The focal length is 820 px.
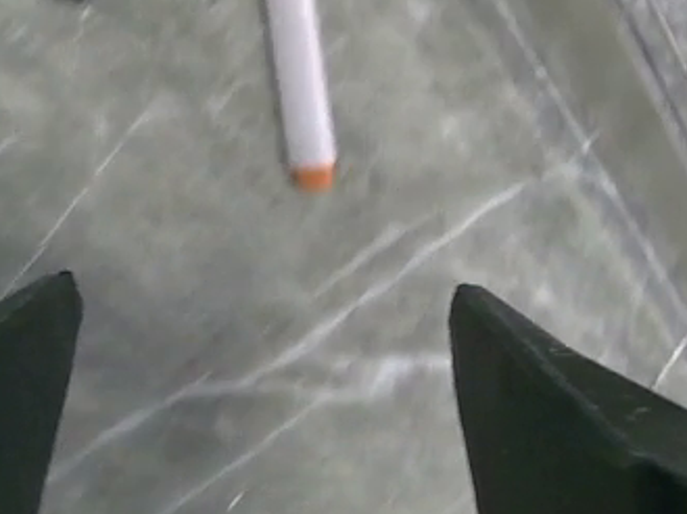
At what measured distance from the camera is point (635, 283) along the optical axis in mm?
314

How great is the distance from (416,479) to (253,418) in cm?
7.0

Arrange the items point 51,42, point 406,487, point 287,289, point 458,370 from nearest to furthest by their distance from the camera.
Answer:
point 458,370 → point 51,42 → point 287,289 → point 406,487

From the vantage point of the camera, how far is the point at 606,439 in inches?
3.27

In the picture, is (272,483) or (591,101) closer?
(272,483)

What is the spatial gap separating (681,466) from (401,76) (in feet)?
0.573

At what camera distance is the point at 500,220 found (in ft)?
0.878

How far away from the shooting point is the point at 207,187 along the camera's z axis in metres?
0.207

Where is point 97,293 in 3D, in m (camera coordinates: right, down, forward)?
(-0.060, 0.009, 0.198)

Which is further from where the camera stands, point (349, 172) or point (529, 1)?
point (529, 1)

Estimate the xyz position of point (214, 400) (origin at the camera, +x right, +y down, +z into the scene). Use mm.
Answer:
(-35, 39, 224)

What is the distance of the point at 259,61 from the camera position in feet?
0.679

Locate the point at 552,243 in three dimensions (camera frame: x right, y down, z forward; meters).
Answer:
(0.071, -0.005, 0.284)

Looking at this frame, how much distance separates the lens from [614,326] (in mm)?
314

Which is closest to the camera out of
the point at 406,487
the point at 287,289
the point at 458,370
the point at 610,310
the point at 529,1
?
the point at 458,370

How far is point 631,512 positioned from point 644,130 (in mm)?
247

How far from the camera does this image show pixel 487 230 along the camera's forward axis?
0.872 feet

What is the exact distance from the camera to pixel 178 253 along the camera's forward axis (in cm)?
20.8

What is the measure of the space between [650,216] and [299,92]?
162mm

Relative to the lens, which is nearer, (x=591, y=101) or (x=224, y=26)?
(x=224, y=26)

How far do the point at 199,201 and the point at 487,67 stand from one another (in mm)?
101

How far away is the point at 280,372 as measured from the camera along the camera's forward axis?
0.768ft

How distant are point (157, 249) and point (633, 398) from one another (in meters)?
0.135
